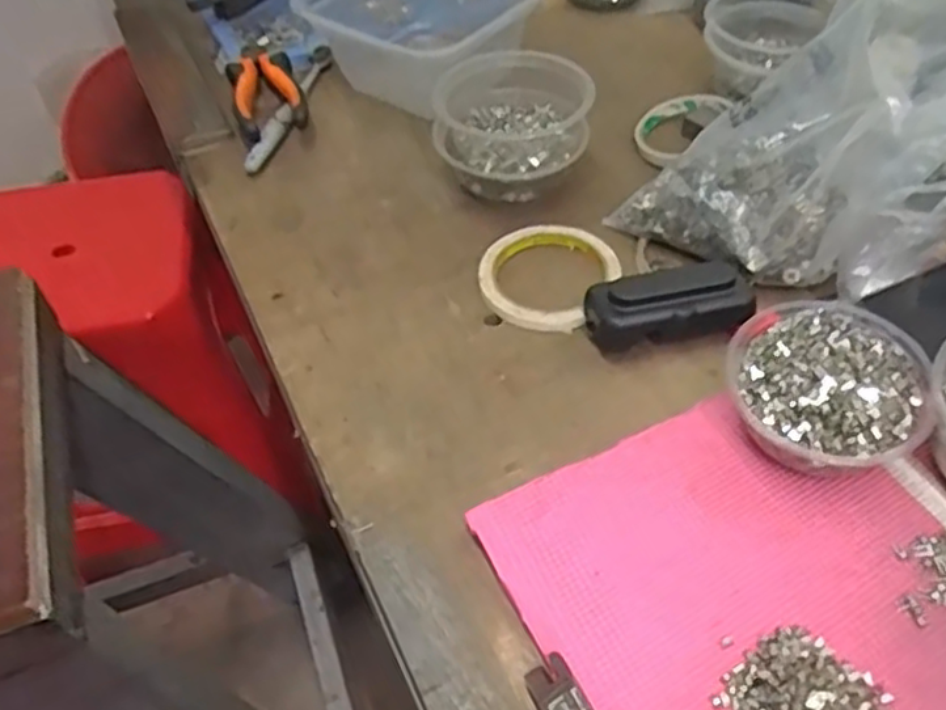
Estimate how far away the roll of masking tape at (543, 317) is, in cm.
58.8
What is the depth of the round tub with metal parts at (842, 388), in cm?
48.6
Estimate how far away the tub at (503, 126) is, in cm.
64.2
